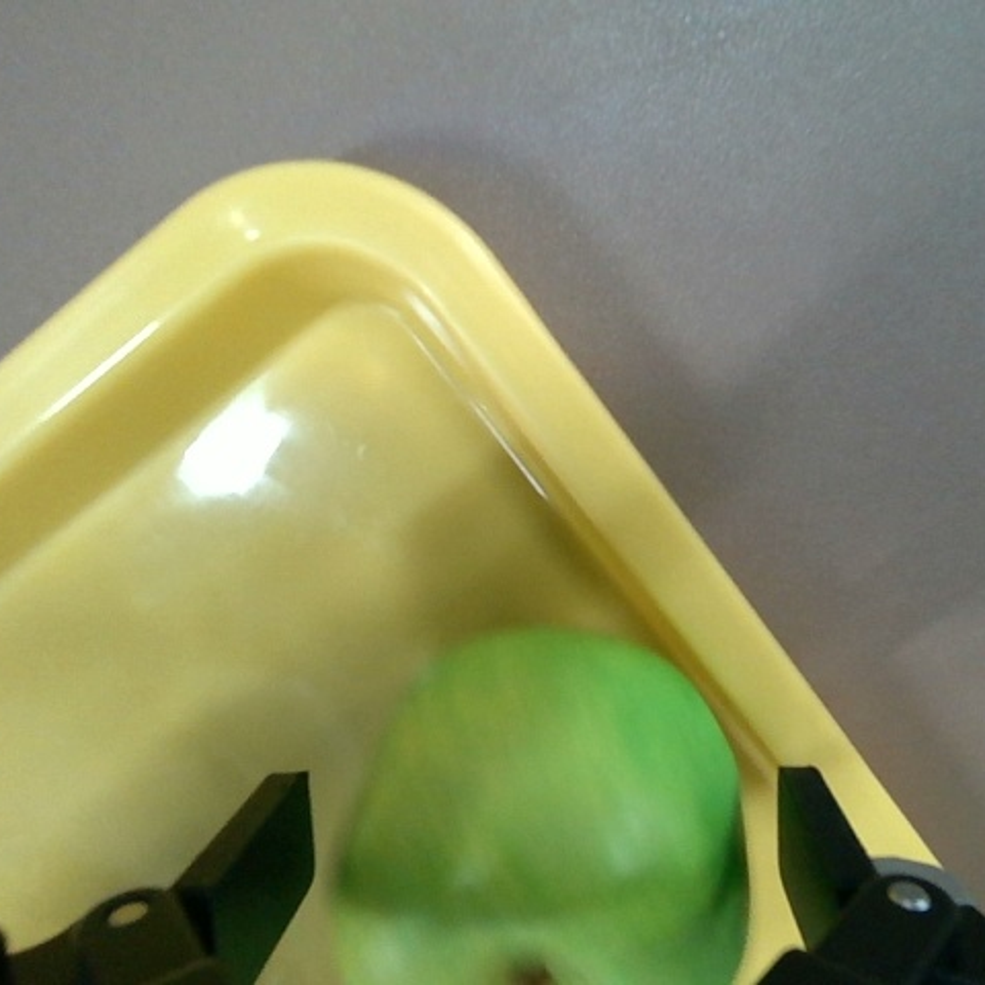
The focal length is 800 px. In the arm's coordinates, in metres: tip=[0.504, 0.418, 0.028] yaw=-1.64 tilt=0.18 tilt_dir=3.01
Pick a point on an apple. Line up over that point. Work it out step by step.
Apple: pixel (542, 819)
Spot straight below the gripper: (545, 784)
Gap right in the image ≈ 0.002 m
Gap up in the image ≈ 0.019 m (measured in the arm's xy plane; from this camera angle, the point appears below the landing spot)
Image right, in the arm's axes = (cos(yaw), sin(yaw)) = (cos(-1.64), sin(-1.64)) = (-0.069, -0.998)
Image up, in the arm's axes = (-sin(yaw), cos(yaw)) = (0.998, -0.069)
Move = gap right × image right + gap up × image up = 0.002 × (-0.069, -0.998) + 0.019 × (0.998, -0.069) = (0.019, -0.003) m
Goal = tip + move = (0.504, 0.418) + (0.019, -0.003) = (0.523, 0.415) m
Length of the move = √(0.019² + (-0.003)²) = 0.019 m
Lined up before the move (within 0.02 m)? 0.019 < 0.02, so yes
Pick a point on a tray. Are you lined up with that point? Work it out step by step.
Tray: pixel (183, 573)
Spot straight below the gripper: (545, 784)
Gap right in the image ≈ -0.080 m
Gap up in the image ≈ 0.039 m
Image right, in the arm's axes = (cos(yaw), sin(yaw)) = (cos(-1.64), sin(-1.64)) = (-0.069, -0.998)
Image up, in the arm's axes = (-sin(yaw), cos(yaw)) = (0.998, -0.069)
Move = gap right × image right + gap up × image up = -0.080 × (-0.069, -0.998) + 0.039 × (0.998, -0.069) = (0.044, 0.077) m
Goal = tip + move = (0.504, 0.418) + (0.044, 0.077) = (0.548, 0.495) m
Length of the move = √(0.044² + 0.077²) = 0.089 m
Lined up (within 0.02 m)? 0.089 ≥ 0.02, so no
